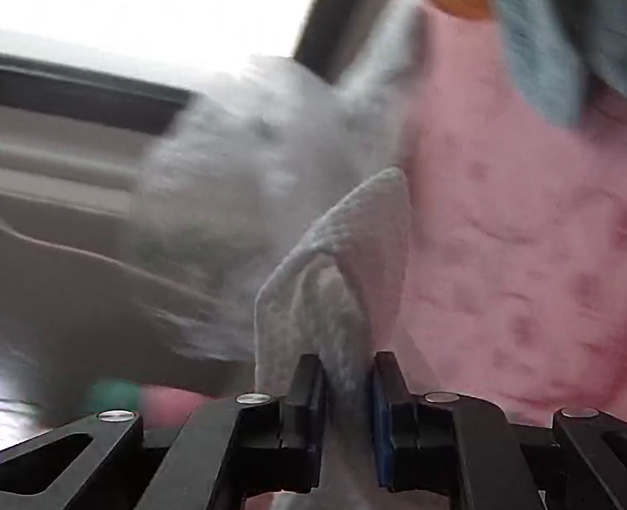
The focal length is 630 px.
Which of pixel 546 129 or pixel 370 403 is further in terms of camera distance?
pixel 546 129

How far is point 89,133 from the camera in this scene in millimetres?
626

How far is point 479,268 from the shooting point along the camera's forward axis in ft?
0.84

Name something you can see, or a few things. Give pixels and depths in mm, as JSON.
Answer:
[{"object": "white wipe", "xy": [337, 278], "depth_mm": 127}]

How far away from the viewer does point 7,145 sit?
0.58 metres

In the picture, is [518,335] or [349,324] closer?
[349,324]

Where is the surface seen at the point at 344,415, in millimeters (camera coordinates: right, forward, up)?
(6, 120, -31)

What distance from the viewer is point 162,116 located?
2.106 ft

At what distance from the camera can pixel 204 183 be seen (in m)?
0.40

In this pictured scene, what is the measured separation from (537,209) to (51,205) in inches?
18.87

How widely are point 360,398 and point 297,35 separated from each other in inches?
21.33

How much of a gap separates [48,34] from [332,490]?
613 mm

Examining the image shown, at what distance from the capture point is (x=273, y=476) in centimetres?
9.5

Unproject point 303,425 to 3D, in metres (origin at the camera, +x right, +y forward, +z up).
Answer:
(-0.002, 0.099, -0.027)

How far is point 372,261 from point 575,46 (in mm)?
106

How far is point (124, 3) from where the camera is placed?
1.879 feet

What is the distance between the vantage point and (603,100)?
0.20 m

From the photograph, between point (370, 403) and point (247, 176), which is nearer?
point (370, 403)
